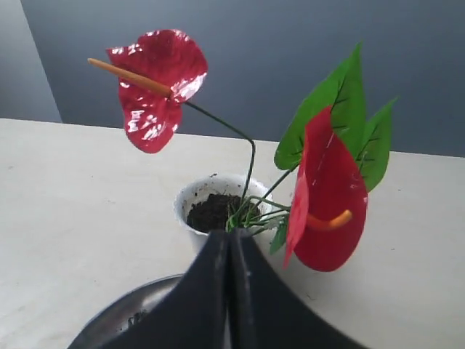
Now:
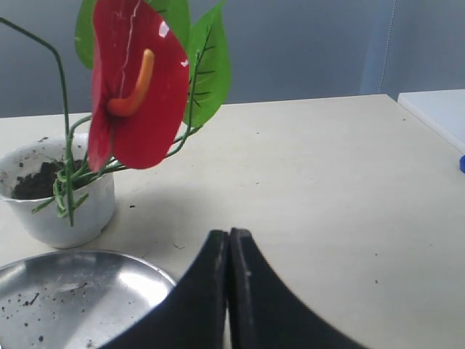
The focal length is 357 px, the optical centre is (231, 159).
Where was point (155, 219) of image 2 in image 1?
[289, 261]
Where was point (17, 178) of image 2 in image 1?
[192, 204]
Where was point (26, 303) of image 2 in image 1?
hidden
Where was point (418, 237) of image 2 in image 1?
out of view
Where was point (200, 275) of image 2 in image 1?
on the gripper
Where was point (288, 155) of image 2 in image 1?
[429, 224]
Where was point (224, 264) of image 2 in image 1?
on the gripper
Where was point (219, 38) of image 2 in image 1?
[385, 131]
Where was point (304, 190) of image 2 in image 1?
[441, 269]
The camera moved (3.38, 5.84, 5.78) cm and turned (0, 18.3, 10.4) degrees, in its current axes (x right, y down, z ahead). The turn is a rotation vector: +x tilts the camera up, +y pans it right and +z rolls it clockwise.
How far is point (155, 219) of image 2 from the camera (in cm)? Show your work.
Match in image 1: (289, 261)
Lens distortion: small
With the camera's turn undone = (289, 261) rotated by (0, -18.3, -10.4) degrees = (192, 258)
Parallax in y = 258 - 219 = 39 px
Pixels from centre = 258 - 159 = 99 px
Depth = (focal length * move down - pixels from centre * move ahead) / parallax = (357 * 5.84 - 99 * 5.78) / 39 = (2084.88 - 572.22) / 39 = 1512.66 / 39 = 38.8 cm
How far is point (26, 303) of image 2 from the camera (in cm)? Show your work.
Match in image 1: hidden, so can't triangulate
Depth by eye ≈ 29.8 cm
